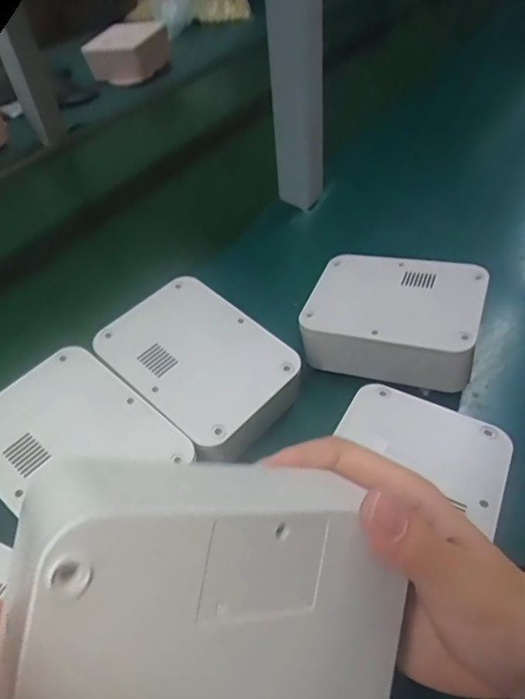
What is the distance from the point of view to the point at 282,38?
458 millimetres

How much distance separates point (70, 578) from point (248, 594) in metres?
0.05

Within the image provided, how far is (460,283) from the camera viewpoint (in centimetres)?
38.4

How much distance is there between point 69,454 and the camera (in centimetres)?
30.8

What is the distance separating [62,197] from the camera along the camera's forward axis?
760 millimetres

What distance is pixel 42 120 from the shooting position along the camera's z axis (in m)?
0.75

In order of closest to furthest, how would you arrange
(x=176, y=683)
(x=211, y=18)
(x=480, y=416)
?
1. (x=176, y=683)
2. (x=480, y=416)
3. (x=211, y=18)

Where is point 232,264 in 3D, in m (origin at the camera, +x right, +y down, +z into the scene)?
(-0.040, -0.112, 0.666)

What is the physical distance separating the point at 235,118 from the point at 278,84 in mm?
86

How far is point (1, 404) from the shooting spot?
327 mm

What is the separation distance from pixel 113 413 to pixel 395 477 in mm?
192

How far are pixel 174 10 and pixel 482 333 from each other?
1023 mm

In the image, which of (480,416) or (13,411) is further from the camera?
(480,416)

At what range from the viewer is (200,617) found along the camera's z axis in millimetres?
140

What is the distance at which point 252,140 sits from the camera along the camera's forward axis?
21.73 inches

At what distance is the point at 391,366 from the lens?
37.1 centimetres

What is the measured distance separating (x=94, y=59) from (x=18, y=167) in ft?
1.05

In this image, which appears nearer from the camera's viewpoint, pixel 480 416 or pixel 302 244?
pixel 480 416

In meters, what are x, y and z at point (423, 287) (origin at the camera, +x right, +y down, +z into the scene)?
(0.124, -0.048, 0.390)

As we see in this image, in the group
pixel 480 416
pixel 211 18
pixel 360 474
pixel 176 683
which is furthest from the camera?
pixel 211 18

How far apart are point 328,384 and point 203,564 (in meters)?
0.28

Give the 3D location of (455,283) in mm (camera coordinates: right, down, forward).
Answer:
(146, -50, 386)

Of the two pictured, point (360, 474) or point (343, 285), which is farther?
point (343, 285)
